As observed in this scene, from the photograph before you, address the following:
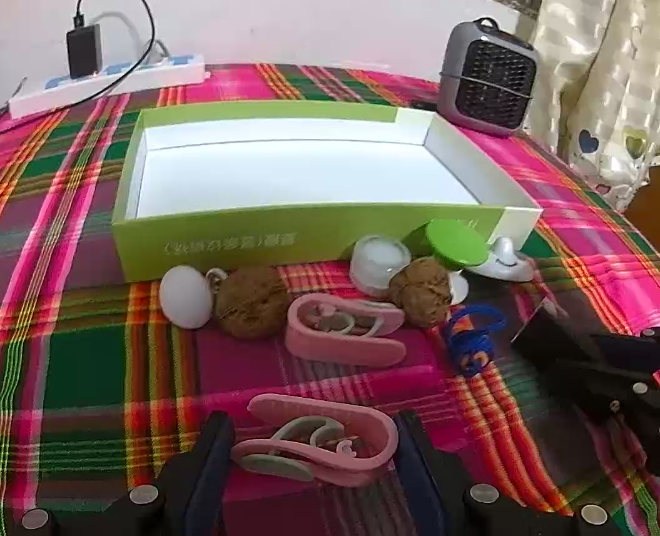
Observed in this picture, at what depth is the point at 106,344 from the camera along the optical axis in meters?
0.139

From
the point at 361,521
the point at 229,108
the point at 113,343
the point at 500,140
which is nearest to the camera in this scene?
the point at 361,521

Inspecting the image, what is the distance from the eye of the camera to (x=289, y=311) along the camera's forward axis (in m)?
0.147

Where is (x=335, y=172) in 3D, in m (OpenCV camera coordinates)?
(0.004, -0.068, 0.269)

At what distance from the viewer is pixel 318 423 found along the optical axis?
0.367ft

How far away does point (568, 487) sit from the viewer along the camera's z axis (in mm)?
121

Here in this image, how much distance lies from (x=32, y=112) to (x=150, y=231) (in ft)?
1.262

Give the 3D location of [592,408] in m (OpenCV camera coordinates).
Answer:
(0.122, 0.059, 0.138)

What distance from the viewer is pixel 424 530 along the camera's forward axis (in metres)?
0.070

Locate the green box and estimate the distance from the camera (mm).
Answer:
(313, 171), 264 mm

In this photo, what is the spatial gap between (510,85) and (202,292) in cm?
42.3

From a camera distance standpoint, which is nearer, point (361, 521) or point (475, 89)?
point (361, 521)

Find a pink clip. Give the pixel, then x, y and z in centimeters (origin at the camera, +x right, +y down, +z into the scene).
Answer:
[319,448], at (-0.3, 5.1, 10.1)

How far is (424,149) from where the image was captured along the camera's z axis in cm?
33.1

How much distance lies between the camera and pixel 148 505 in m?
0.063

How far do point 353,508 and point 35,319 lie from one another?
16.0 centimetres

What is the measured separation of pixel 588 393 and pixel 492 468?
0.057 meters

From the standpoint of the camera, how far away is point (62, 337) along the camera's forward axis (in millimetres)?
136

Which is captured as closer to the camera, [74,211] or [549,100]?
[74,211]
